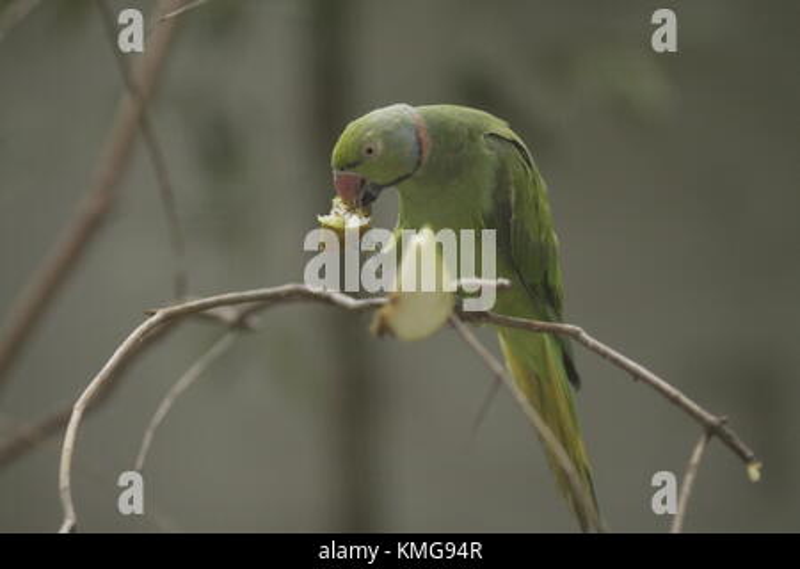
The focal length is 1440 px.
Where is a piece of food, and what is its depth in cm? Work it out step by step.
Position in the image: (345, 217)
Edge pixels: (317, 216), (370, 219)
Size in pixels = √((370 - 317)² + (219 - 216)²) = 53 px
Physical size ≈ 2.9 cm
Depth = focal length · physical size / size in pixels = 1440 · 2.9 / 53 = 78.8 cm
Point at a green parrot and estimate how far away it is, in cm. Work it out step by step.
Position in the image: (480, 198)
Edge pixels: (406, 105), (598, 528)
Size in pixels = √((598 - 406)² + (528 - 105)²) = 465 px
Physical size ≈ 28.7 cm
Depth = focal length · physical size / size in pixels = 1440 · 28.7 / 465 = 88.9 cm
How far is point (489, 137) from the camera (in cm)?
88.5
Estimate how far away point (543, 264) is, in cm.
89.5
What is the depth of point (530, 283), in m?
0.90
